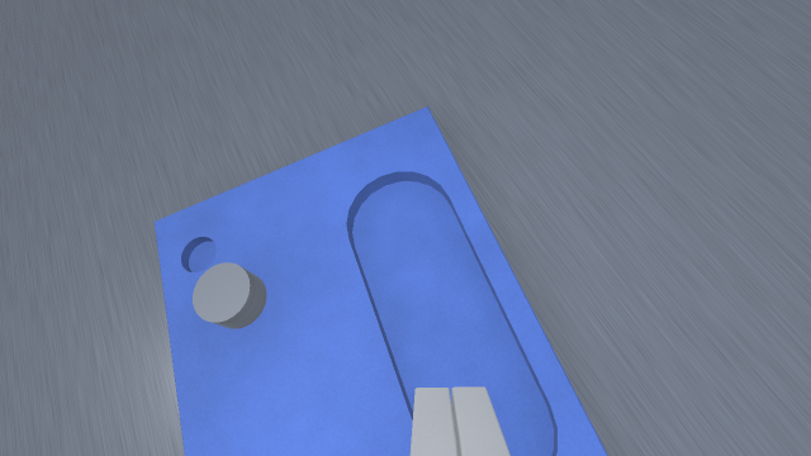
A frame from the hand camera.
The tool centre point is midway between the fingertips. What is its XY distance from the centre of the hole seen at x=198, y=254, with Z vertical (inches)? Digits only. 4.9
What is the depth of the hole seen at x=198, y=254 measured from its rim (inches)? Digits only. 0.2
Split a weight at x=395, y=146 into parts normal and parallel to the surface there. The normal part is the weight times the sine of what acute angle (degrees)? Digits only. 90
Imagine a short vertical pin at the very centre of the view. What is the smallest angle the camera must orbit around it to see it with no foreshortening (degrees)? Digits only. 65
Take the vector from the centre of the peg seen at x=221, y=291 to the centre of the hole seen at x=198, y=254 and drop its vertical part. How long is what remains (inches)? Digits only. 1.2
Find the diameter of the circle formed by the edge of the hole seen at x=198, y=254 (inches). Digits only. 0.7
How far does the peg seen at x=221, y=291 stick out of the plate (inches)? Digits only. 0.5
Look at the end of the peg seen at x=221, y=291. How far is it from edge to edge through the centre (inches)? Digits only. 0.9
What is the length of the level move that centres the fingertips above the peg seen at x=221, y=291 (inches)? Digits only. 3.8
